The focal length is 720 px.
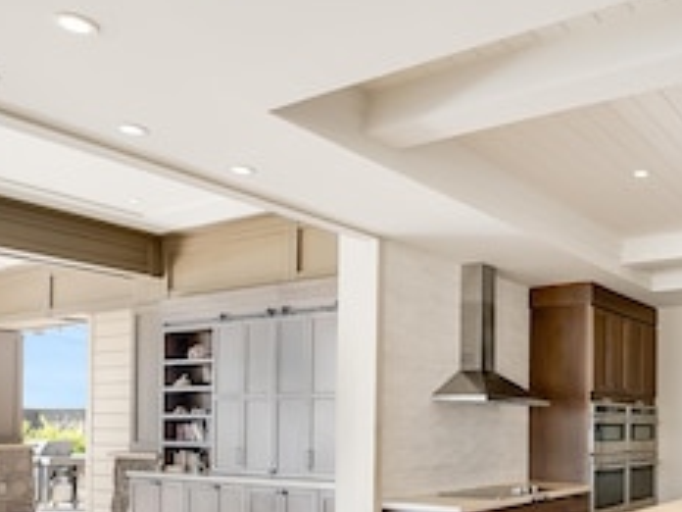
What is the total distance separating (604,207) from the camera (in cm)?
481

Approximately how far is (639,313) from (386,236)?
2.79 metres

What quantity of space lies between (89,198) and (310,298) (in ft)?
6.20

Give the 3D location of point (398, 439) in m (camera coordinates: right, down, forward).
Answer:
(0.39, 1.23, 4.78)

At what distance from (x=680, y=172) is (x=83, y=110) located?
2.96 metres

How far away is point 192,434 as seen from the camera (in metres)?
7.04

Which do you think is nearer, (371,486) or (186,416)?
(371,486)

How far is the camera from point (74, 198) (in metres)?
6.69

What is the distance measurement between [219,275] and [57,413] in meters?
6.39

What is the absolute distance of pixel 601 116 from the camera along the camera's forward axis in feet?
11.4

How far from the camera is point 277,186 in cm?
401

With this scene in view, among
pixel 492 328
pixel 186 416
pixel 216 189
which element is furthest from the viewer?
pixel 186 416

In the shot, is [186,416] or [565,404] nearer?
[565,404]

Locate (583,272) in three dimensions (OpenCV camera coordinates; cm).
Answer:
(187, 10, 536)

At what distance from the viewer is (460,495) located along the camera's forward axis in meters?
4.79

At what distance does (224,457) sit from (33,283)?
148 inches

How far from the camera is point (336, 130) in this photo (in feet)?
11.2

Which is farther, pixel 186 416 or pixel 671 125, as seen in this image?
pixel 186 416

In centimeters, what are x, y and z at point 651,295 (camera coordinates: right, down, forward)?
(277, 31, 606)

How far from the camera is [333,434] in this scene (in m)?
5.60

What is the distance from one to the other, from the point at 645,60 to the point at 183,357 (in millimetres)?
5683

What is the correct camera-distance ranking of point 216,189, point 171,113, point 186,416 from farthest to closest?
point 186,416, point 216,189, point 171,113

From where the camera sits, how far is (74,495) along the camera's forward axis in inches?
422
